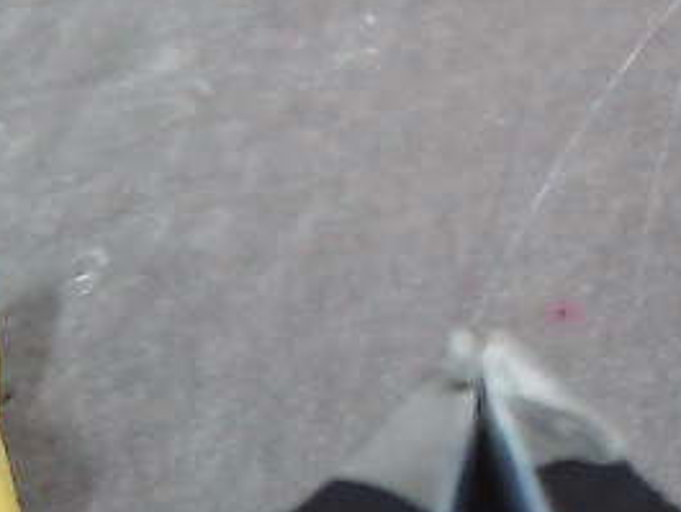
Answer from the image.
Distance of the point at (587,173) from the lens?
35.1 cm
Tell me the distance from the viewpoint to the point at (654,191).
33.5 cm
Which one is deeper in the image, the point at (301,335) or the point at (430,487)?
the point at (301,335)
